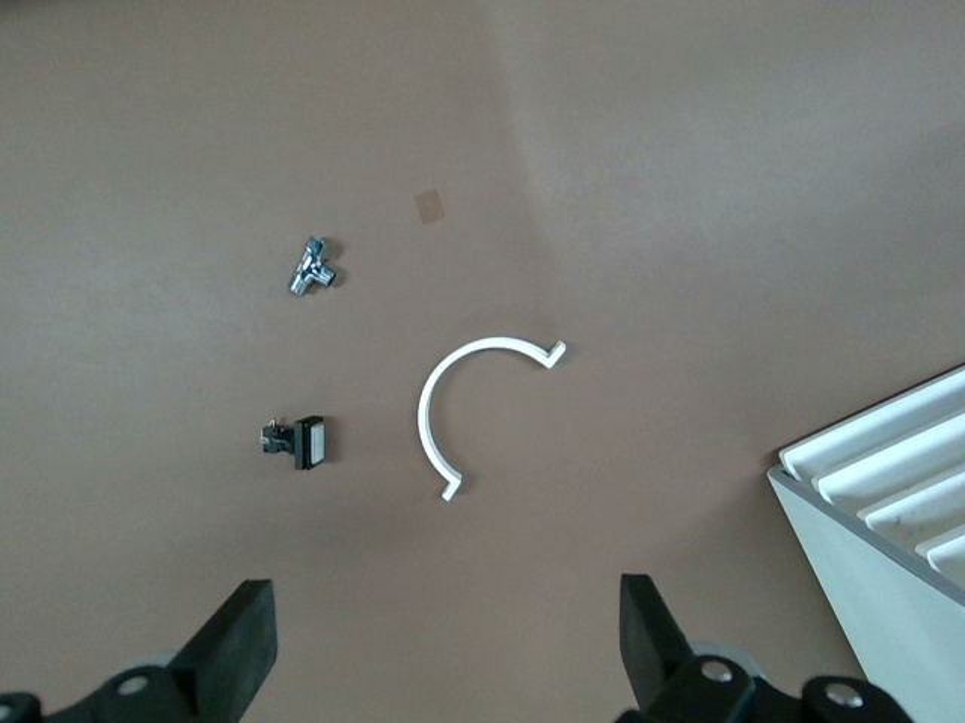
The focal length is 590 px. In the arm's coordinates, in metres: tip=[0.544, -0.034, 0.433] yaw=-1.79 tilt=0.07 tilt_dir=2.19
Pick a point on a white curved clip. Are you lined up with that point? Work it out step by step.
White curved clip: at (498, 342)
Where the gripper would land: (496, 370)
Offset right in the image ≈ 0.003 m
Offset up in the image ≈ 0.029 m
Image right, in the arm's axes = (cos(yaw), sin(yaw)) = (cos(-1.79), sin(-1.79)) = (-0.217, -0.976)
Image up, in the arm's axes = (-sin(yaw), cos(yaw)) = (0.976, -0.217)
Move = offset right × image right + offset up × image up = 0.003 × (-0.217, -0.976) + 0.029 × (0.976, -0.217) = (0.028, -0.009) m
Target = tip + move = (0.544, -0.034) + (0.028, -0.009) = (0.572, -0.043) m
Distance to move = √(0.028² + (-0.009)²) = 0.029 m
Lined up (within 0.02 m)? 0.029 ≥ 0.02, so no
